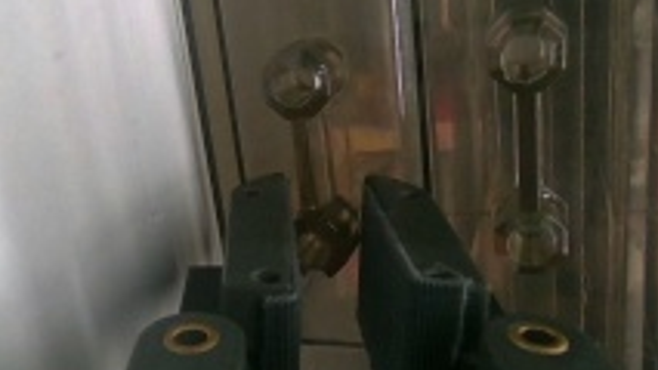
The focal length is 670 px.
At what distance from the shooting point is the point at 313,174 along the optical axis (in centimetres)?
9.6

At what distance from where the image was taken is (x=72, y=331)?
8.2 centimetres

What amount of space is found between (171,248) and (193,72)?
0.03 m

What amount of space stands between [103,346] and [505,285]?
0.05m

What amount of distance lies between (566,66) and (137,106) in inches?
2.25

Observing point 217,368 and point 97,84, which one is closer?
point 217,368

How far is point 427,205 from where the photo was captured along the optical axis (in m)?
0.09

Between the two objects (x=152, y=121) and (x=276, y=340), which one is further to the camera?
(x=152, y=121)

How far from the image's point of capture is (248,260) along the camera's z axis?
0.248 feet

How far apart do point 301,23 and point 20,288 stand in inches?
1.92

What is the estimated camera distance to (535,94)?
84 mm

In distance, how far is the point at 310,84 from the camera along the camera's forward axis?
0.09 metres

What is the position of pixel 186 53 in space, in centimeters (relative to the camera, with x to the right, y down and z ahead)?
(-2.0, -1.8, 9.3)

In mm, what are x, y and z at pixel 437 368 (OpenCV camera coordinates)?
(11, 20, 73)

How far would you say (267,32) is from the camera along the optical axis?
3.59 inches

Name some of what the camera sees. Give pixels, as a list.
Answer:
- small clear drawer knob [325,226]

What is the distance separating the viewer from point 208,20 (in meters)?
0.09
